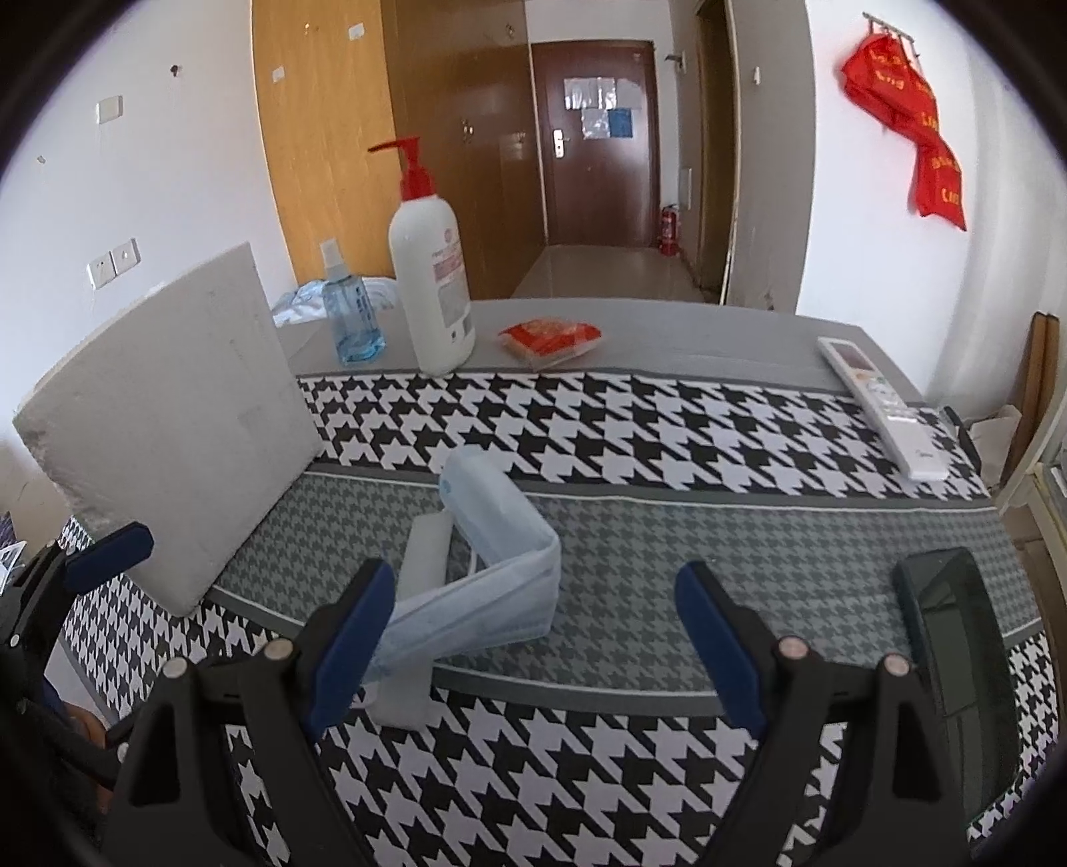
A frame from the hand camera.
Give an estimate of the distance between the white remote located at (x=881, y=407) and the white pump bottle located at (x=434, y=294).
roughly 14.1 inches

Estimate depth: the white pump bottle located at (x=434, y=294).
roughly 11.3 inches

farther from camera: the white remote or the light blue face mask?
the white remote

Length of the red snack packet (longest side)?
roughly 3.0 inches

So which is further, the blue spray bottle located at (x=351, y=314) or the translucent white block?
the blue spray bottle

